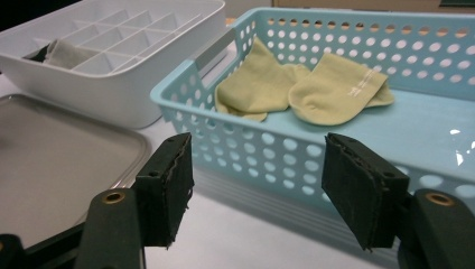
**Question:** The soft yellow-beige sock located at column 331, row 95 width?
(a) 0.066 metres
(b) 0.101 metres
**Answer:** (b) 0.101 metres

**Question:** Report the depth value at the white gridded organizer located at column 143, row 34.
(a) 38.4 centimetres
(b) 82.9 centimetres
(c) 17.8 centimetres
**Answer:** (a) 38.4 centimetres

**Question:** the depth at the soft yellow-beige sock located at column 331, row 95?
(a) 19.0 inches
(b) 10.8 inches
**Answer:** (b) 10.8 inches

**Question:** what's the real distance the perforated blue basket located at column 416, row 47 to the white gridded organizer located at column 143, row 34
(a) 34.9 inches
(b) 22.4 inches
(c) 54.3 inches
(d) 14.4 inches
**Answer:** (d) 14.4 inches

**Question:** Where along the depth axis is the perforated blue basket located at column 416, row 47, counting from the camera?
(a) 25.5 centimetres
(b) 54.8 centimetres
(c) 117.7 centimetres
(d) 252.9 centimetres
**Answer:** (a) 25.5 centimetres

